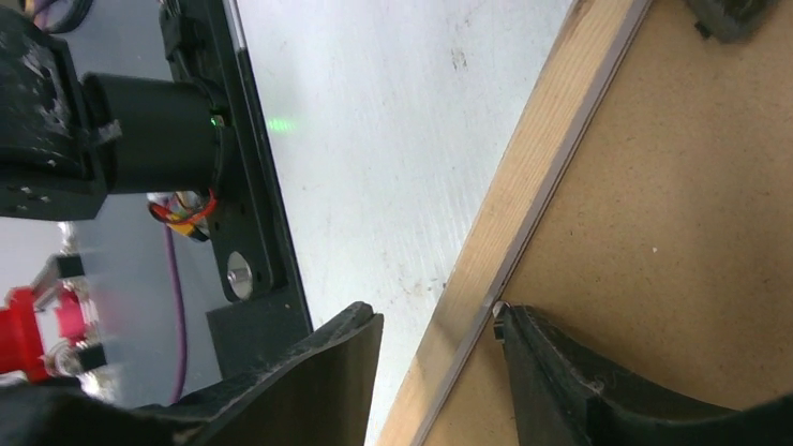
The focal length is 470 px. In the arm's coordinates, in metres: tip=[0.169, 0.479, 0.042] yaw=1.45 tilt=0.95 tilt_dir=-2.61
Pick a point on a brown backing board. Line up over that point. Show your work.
Brown backing board: at (714, 259)
Going straight down, the gripper lands at: (483, 299)
Offset right in the picture: about 0.072 m
Offset up in the picture: about 0.022 m
Picture right, in the arm's axes = (cos(yaw), sin(yaw)) = (cos(1.45), sin(1.45)) = (0.121, 0.993)
Picture up, in the arm's axes = (-sin(yaw), cos(yaw)) = (-0.993, 0.121)
Move = offset right * picture right + offset up * picture up = 0.072 * (0.121, 0.993) + 0.022 * (-0.993, 0.121) = (-0.013, 0.074) m
Goal = tip + move = (0.169, 0.479) + (-0.013, 0.074) = (0.156, 0.553) m
Distance to move = sqrt((-0.013)^2 + 0.074^2) = 0.075 m
Already lined up (within 0.02 m)? 0.075 >= 0.02, so no
